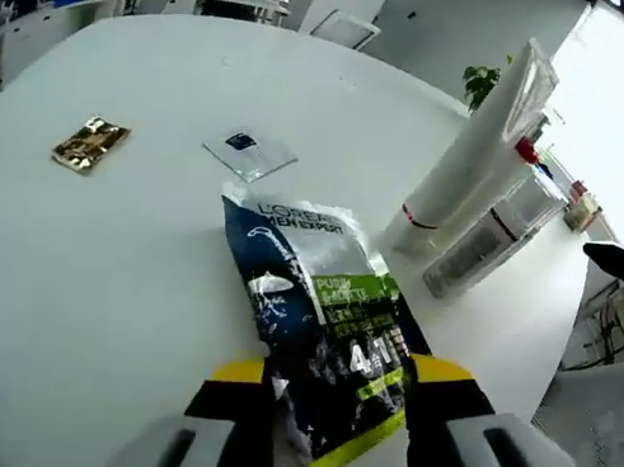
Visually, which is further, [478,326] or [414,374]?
[478,326]

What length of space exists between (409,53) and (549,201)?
3.316 m

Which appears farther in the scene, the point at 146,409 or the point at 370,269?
the point at 370,269

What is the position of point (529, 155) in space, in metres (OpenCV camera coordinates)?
(0.158, -0.059, 0.143)

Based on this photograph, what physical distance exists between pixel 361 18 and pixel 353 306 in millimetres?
3129

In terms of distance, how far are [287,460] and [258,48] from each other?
634 millimetres

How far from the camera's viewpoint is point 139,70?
267 millimetres

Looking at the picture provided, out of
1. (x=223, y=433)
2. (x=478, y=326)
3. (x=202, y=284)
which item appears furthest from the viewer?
(x=478, y=326)

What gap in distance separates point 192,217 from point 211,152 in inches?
2.90

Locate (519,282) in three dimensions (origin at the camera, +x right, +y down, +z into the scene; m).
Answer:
(0.256, 0.061, 0.257)

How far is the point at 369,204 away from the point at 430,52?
10.138ft

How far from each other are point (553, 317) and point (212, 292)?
15.89 inches

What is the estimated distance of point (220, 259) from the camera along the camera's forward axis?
154mm

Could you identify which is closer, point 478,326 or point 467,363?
point 467,363

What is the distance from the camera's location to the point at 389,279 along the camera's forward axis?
174 mm

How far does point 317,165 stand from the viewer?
248 millimetres

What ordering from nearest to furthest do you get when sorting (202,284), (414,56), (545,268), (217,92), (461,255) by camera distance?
(202,284)
(461,255)
(217,92)
(545,268)
(414,56)

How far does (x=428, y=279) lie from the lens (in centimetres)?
19.6

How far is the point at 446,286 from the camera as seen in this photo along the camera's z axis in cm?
18.1

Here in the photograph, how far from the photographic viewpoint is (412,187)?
29.1cm

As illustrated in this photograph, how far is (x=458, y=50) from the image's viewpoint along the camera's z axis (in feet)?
6.508

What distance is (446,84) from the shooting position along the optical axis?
221.3cm

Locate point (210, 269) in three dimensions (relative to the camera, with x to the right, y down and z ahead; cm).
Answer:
(-5.9, 2.1, 14.7)
